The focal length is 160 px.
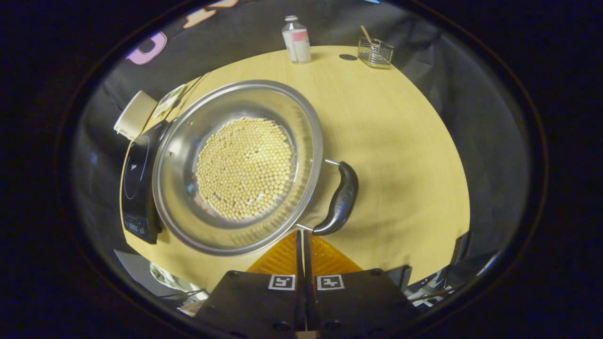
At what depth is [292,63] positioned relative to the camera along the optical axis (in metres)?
0.327

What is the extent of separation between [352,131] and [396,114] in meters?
0.116

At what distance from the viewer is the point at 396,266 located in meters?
0.153

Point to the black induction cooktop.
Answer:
(136, 183)

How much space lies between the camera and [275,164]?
0.738 ft

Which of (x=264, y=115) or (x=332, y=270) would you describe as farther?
(x=264, y=115)

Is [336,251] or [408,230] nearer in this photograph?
[336,251]

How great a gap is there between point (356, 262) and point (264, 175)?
197 mm

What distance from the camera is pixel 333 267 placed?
0.255ft

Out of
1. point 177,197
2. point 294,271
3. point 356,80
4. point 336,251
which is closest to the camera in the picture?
point 294,271

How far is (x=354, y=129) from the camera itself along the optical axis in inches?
9.13

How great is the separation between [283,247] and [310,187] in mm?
71

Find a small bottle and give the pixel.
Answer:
(296, 39)

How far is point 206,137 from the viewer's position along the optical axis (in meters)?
0.256

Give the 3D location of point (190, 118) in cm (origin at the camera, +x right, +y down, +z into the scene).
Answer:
(-22.0, -12.2, 22.0)

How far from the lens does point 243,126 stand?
250 millimetres

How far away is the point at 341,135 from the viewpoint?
23.1 centimetres

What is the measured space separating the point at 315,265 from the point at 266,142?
0.690 ft

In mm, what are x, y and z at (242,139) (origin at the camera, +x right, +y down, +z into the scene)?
(-104, -68, 244)

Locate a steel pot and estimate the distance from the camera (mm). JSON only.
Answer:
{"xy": [245, 164], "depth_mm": 232}
